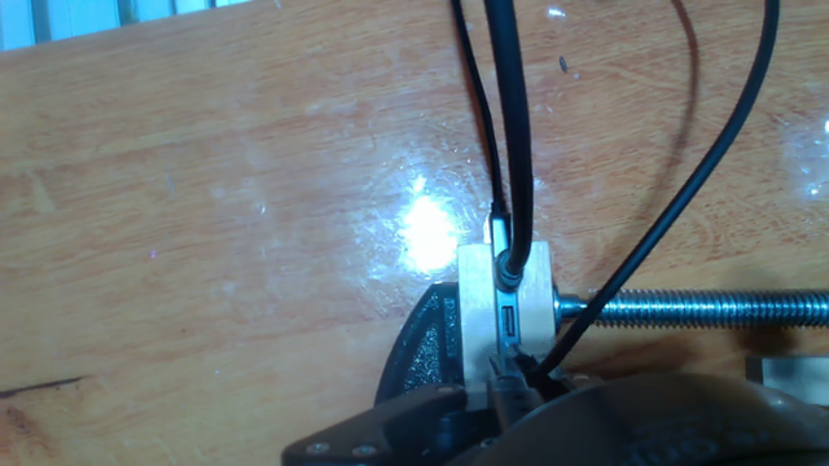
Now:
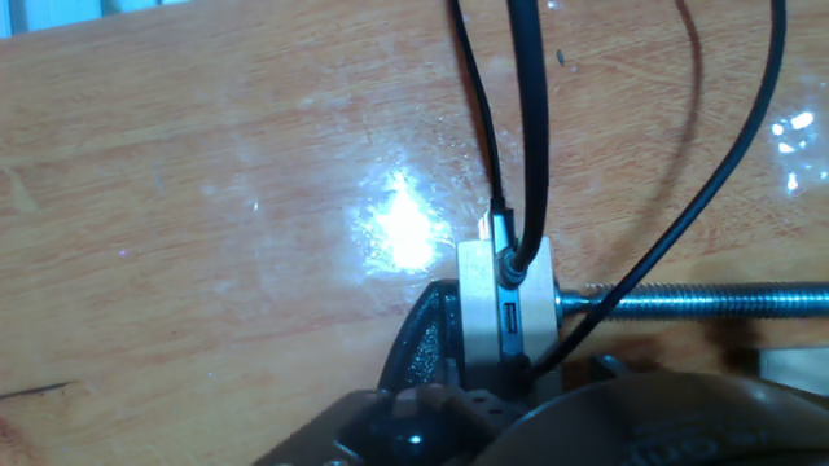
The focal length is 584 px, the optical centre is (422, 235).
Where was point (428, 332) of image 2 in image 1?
[428, 333]
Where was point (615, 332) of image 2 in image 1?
[618, 338]
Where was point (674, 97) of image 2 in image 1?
[678, 103]
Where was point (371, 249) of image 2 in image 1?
[374, 251]
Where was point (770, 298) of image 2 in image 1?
[770, 305]
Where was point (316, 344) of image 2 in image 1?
[320, 344]
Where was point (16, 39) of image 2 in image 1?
[39, 48]
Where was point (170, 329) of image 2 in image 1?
[179, 327]
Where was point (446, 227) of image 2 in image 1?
[448, 230]
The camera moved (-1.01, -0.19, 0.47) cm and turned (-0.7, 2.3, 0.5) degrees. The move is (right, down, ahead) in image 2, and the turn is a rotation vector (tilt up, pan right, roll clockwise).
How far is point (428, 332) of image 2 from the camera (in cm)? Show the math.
Same point in image 1: (428, 333)
Lens distortion: small
Without the rotation = (428, 333) rotated by (0.7, -2.3, -0.5) degrees = (405, 326)
Disparity in x = 405 - 428 = -23 px
Pixels from centre = 405 - 422 = -17 px
Depth = (focal length * move right - pixels from centre * move ahead) / disparity = (584 * (-1.01) - (-17) * 0.47) / (-23) = (-589.84 - (-7.99)) / (-23) = -581.85 / (-23) = 25.3 cm
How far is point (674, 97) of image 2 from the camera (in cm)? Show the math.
Same point in image 1: (678, 103)
Lens distortion: small
Without the rotation = (678, 103) rotated by (0.7, -2.3, -0.5) degrees = (650, 96)
Disparity in x = 650 - 674 = -24 px
Pixels from centre = 650 - 422 = 228 px
Depth = (focal length * move right - pixels from centre * move ahead) / disparity = (584 * (-1.01) - 228 * 0.47) / (-24) = (-589.84 - 107.16) / (-24) = -697 / (-24) = 29.0 cm
